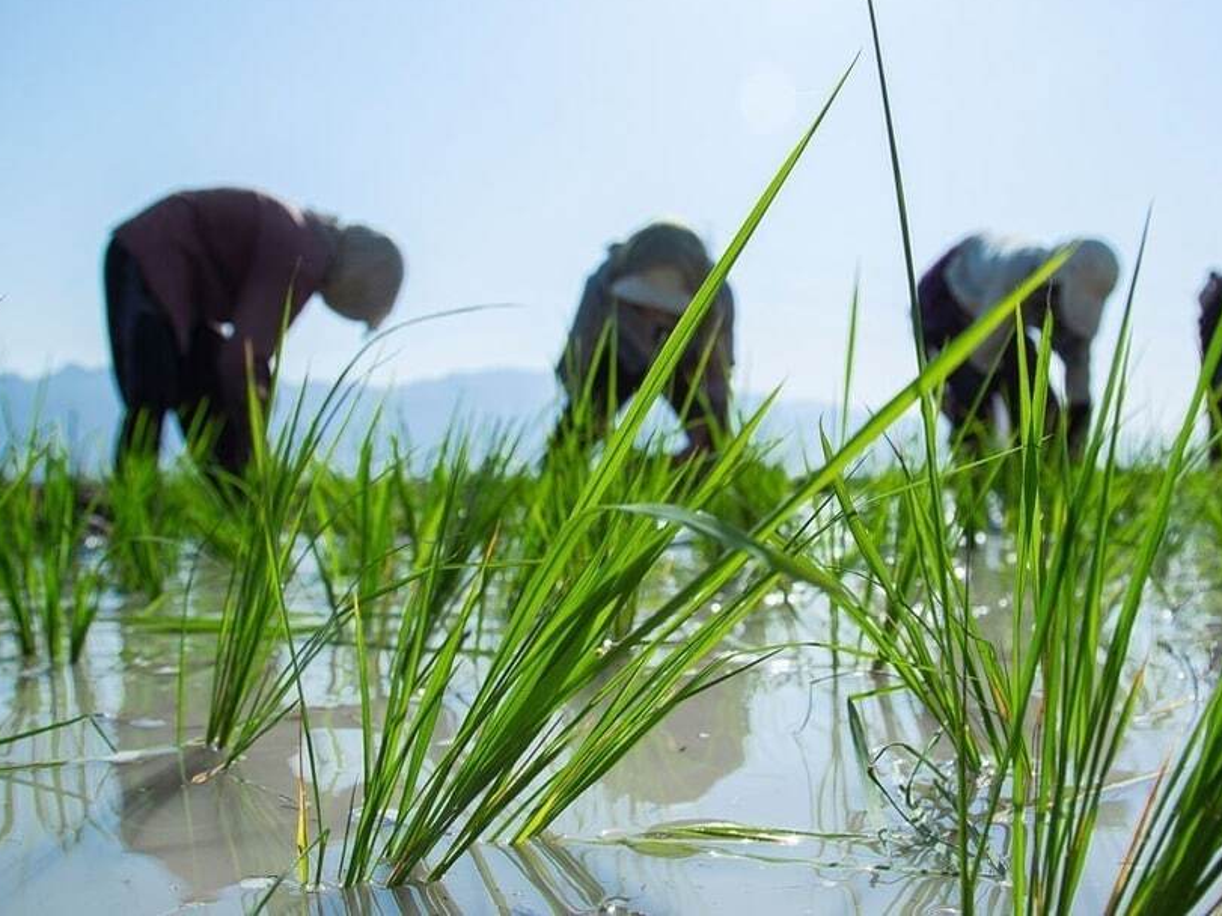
Looking at the long-sleeved shirt seen at (229,271), how wide is it? Report lengths in metres. No need to be exact. 0.5 meters
Quick check: how far is the long-sleeved shirt seen at (229,271) from the farmer bending over seen at (226,305)? Report lengths in metres. No need to be exact. About 0.1 meters.
What distance is the long-sleeved shirt seen at (229,271) from the camera at? Report lengths in metres. No need to be exact. Roughly 4.0 meters.
